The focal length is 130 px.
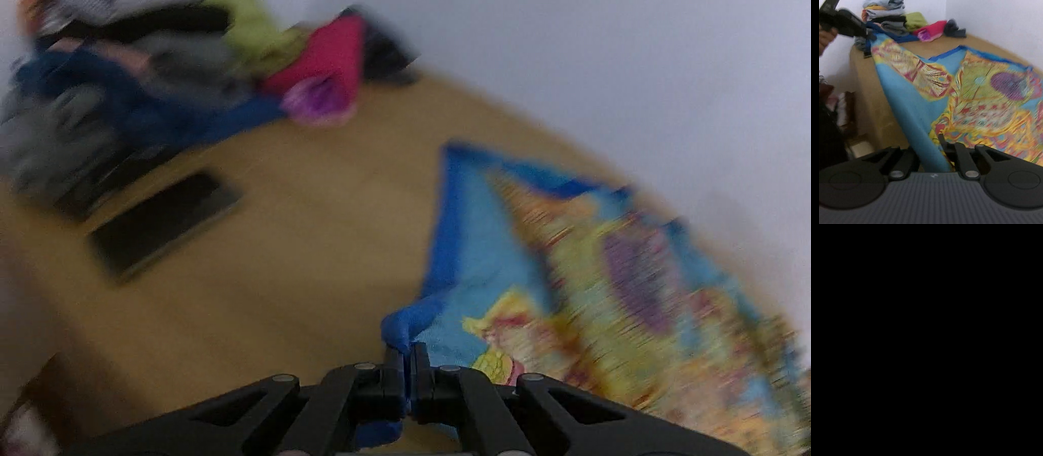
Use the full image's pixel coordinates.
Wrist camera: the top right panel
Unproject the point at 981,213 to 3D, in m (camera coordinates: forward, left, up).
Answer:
(0.033, -0.018, -0.037)

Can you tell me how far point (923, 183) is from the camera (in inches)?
2.09

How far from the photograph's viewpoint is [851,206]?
33mm

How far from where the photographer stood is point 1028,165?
2.16 inches

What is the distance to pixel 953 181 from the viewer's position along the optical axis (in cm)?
5.4

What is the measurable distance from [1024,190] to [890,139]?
0.787 feet

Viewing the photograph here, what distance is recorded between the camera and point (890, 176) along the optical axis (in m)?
0.06

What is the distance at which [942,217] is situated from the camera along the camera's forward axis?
0.03 m

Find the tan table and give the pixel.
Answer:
[867,96]

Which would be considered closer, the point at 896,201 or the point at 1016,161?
the point at 896,201

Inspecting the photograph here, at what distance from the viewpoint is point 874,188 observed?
4.6 centimetres

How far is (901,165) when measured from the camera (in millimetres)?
69

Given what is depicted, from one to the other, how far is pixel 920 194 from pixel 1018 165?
0.06 metres

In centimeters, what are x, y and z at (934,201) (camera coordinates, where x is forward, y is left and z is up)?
(4.1, -0.1, -3.5)

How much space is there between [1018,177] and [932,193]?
1.75 inches

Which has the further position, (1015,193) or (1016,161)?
(1016,161)

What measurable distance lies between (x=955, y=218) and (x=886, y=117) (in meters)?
0.28

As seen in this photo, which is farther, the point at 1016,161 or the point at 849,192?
the point at 1016,161
